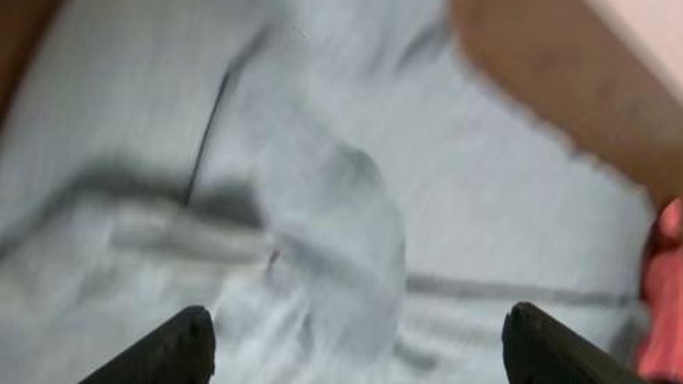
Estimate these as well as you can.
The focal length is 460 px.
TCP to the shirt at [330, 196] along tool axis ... 162 millimeters
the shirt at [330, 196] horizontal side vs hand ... left
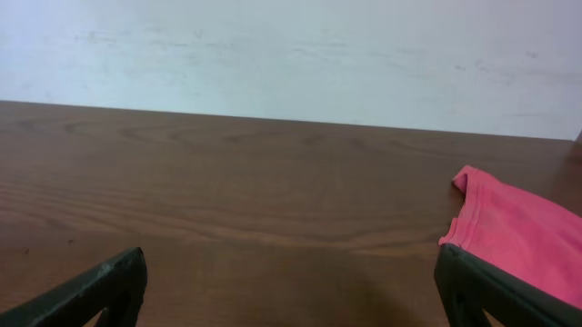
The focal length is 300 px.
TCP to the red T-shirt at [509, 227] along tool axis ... 216 millimeters
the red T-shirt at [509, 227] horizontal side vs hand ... right
